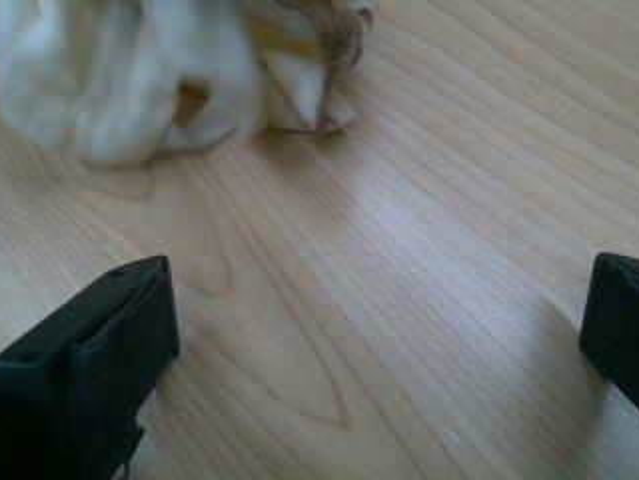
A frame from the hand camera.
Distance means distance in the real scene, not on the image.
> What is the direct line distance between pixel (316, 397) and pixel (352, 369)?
10 mm
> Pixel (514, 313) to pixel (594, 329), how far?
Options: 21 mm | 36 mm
21 mm
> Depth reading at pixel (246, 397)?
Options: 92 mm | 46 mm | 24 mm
92 mm
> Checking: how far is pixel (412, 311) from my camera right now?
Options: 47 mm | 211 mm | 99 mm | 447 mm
99 mm
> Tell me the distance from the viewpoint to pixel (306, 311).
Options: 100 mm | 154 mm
100 mm
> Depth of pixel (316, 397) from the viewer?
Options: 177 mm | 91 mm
91 mm
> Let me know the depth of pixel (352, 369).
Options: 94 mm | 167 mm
94 mm
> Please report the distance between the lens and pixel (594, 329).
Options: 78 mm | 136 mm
78 mm
